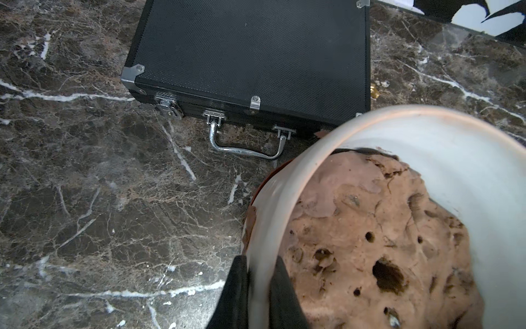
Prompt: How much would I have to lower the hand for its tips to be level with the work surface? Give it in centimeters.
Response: The tips are 15.0 cm up.

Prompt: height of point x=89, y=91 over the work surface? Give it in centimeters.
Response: It's 0.0 cm up.

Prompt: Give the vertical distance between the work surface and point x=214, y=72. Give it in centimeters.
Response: Its height is 5.9 cm.

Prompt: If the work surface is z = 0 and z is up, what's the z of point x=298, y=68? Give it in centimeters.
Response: Its height is 5.9 cm.

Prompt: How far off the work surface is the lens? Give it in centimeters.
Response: The camera is at 25.3 cm.

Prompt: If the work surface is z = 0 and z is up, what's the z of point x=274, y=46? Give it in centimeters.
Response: It's 6.0 cm up.

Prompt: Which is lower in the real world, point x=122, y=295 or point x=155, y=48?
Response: It's point x=122, y=295.

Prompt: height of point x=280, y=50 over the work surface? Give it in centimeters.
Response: It's 6.0 cm up.

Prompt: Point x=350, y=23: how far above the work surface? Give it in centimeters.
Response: It's 6.1 cm up.

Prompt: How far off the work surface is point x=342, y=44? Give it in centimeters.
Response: Its height is 6.0 cm.

